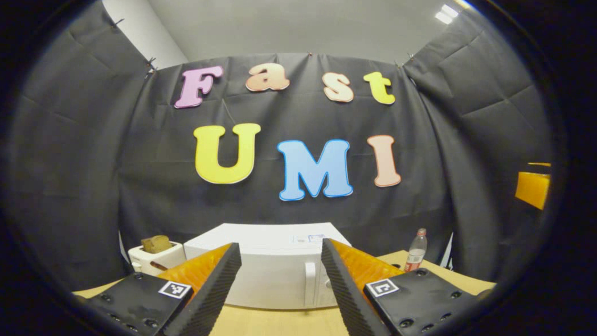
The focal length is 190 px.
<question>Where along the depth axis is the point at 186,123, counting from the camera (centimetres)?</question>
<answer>84.6</answer>
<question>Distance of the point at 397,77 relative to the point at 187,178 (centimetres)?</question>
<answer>164.1</answer>
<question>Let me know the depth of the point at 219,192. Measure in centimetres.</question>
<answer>80.9</answer>
